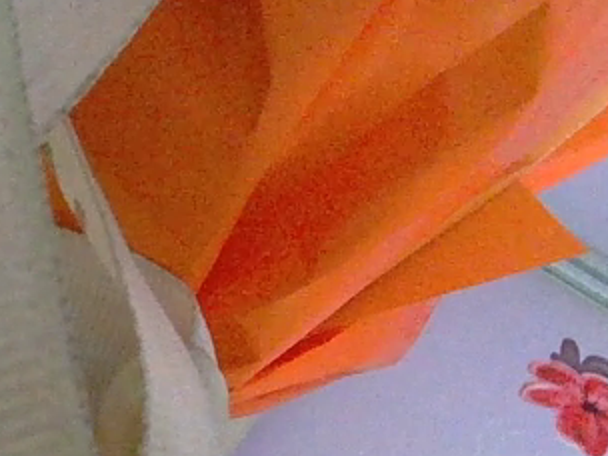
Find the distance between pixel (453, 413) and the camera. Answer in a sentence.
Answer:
Its depth is about 70.6 cm.
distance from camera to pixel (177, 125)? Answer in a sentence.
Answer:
The depth is 9.9 cm.
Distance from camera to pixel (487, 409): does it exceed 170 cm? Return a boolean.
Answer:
false
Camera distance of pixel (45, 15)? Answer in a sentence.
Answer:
It's roughly 7.6 cm from the lens.
